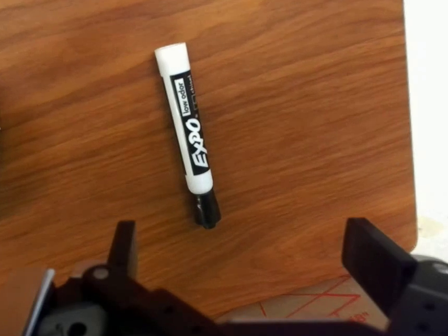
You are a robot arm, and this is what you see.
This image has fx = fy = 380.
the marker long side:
12 cm
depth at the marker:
22 cm
